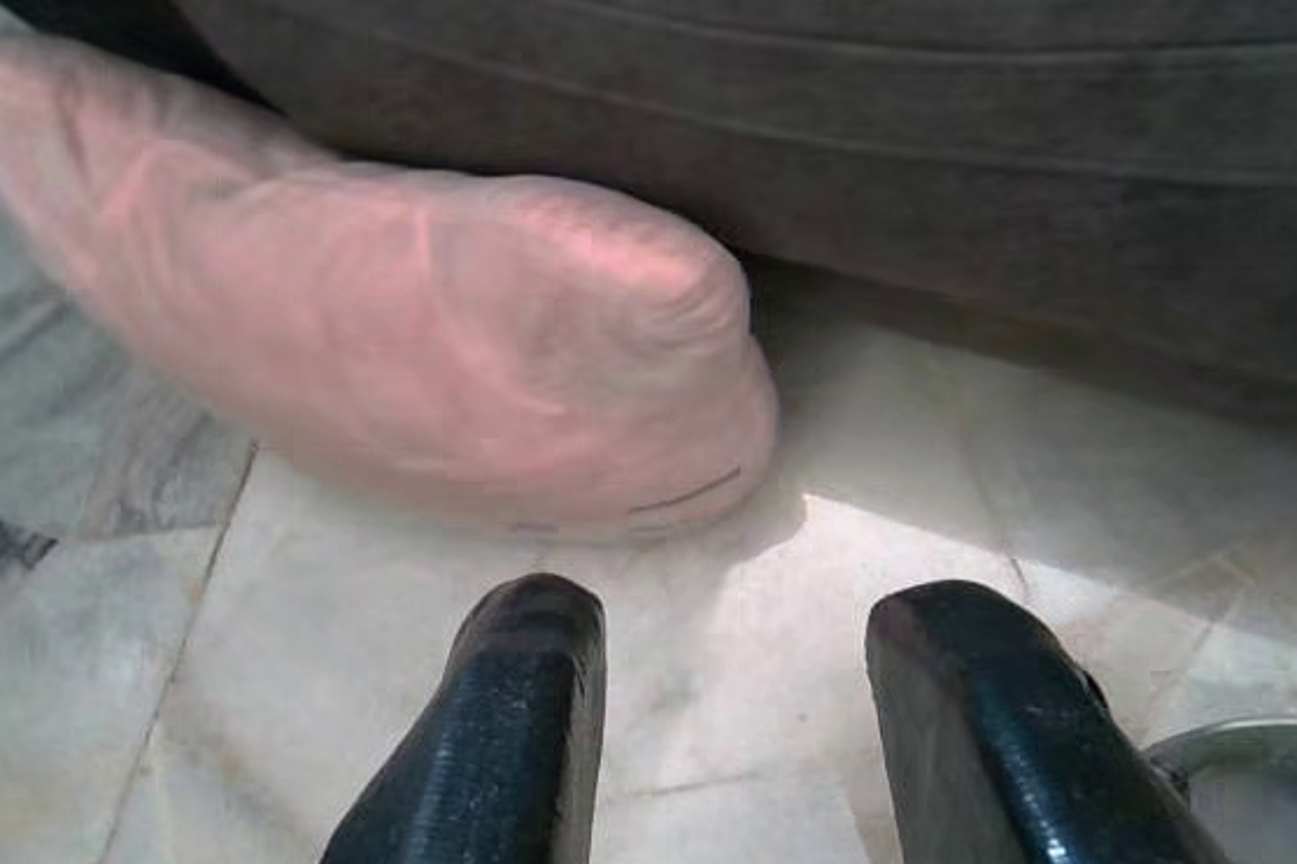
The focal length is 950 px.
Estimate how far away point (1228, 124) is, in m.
0.262
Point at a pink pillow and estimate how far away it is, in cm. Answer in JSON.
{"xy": [522, 355], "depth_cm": 38.2}
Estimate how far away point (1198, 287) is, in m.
0.324
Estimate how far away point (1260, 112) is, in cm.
25.7
